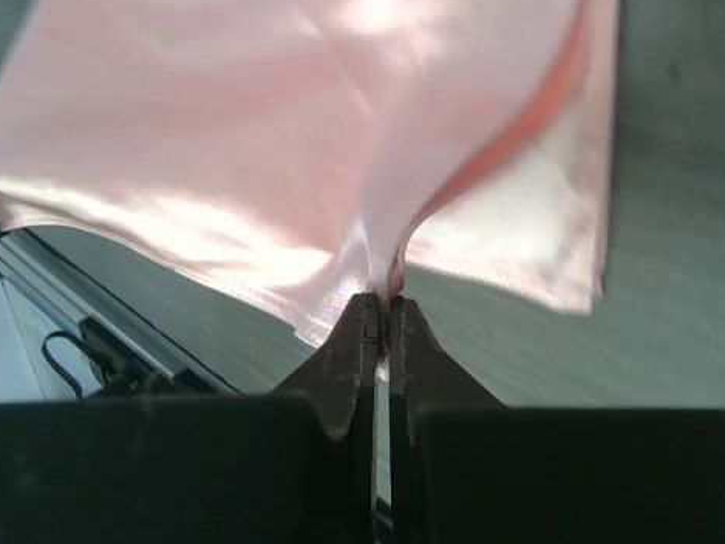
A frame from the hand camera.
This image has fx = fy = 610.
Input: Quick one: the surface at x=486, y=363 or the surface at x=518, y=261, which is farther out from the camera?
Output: The surface at x=486, y=363
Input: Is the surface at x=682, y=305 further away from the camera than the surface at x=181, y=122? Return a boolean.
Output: False
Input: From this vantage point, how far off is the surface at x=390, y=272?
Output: 143mm
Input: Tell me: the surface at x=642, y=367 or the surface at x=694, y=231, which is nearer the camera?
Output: The surface at x=694, y=231
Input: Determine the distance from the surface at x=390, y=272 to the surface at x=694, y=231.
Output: 84mm
